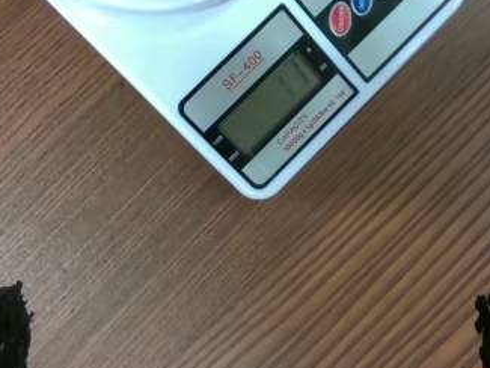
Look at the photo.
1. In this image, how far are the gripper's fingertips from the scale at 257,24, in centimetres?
about 15.2 centimetres
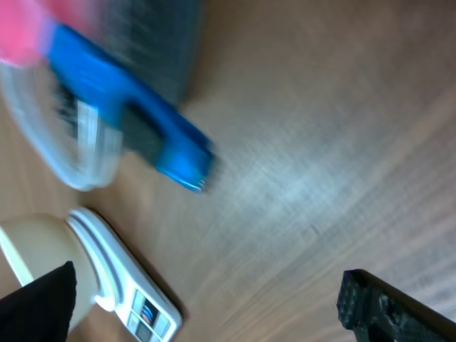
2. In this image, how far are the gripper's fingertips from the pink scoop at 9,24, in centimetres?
about 14.0 centimetres
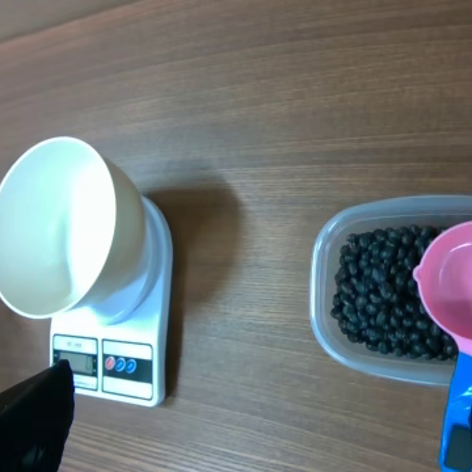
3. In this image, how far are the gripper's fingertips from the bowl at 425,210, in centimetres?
about 22.5 centimetres
